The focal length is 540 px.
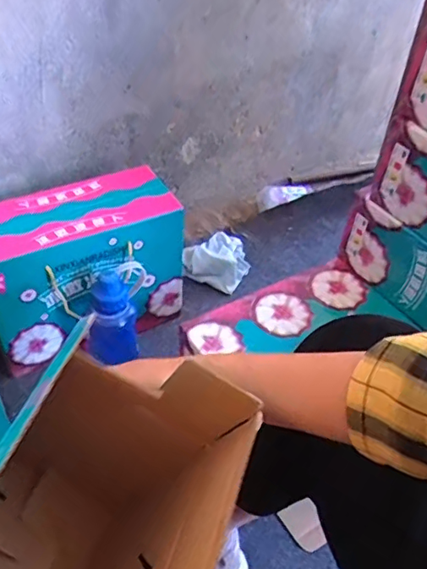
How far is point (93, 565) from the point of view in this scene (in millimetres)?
558

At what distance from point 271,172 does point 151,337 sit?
576mm

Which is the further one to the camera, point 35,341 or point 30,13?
point 35,341

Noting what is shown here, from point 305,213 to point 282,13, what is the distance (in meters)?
0.439

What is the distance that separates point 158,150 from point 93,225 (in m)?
0.338

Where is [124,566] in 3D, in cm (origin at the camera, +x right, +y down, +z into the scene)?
(-9.4, 30.0, 56.2)

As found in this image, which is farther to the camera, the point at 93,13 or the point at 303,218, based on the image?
the point at 303,218

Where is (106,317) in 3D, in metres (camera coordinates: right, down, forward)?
(-0.173, 0.053, 0.867)

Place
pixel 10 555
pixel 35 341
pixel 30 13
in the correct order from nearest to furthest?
pixel 10 555, pixel 30 13, pixel 35 341

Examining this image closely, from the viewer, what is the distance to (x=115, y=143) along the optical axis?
3.396 feet

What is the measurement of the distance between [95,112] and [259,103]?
0.410 metres

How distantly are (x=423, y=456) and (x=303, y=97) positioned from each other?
3.648 feet

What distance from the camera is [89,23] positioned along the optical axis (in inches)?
34.13

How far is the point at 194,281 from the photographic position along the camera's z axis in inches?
45.62

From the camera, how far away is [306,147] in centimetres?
140.6

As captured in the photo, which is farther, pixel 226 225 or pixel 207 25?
pixel 226 225

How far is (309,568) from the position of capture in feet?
2.436

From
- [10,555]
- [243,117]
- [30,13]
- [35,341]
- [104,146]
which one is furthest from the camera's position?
[243,117]

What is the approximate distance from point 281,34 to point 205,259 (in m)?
0.479

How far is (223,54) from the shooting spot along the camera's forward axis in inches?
42.06

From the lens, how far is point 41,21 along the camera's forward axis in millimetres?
821

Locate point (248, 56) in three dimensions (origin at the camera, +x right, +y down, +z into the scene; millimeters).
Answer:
(69, -457, 1106)

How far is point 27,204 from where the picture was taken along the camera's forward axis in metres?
0.885
